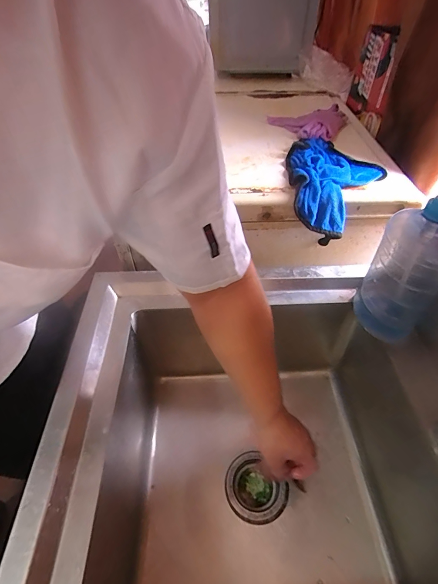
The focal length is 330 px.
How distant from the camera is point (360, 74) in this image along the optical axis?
87.0cm

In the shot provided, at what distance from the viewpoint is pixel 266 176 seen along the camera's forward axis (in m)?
0.650

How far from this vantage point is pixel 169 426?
0.709 m

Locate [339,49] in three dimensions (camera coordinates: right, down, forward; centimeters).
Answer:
(42.2, -85.0, 110.5)

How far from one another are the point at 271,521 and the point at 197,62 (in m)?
0.675

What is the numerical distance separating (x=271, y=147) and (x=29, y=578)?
0.780 m

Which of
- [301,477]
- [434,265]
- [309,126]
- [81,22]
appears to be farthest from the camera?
[309,126]

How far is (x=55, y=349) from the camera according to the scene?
56.4 centimetres

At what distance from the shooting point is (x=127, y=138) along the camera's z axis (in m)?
0.197

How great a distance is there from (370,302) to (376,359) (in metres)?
0.111

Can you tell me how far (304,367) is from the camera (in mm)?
751

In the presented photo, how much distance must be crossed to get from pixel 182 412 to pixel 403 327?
0.481 metres

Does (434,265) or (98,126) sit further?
(434,265)

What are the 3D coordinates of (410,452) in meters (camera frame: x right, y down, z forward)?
(0.288, 0.239, 0.494)

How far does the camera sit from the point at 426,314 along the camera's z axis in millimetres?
520

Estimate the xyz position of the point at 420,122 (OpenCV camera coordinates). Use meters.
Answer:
(0.409, -0.345, 0.640)

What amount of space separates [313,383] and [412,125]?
595mm

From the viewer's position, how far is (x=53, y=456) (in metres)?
0.407

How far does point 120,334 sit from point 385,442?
49.4 cm

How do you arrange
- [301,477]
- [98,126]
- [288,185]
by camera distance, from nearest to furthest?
[98,126] < [301,477] < [288,185]

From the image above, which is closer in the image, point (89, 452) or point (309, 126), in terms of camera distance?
point (89, 452)

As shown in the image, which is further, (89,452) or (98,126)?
(89,452)

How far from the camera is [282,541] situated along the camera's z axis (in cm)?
57.4
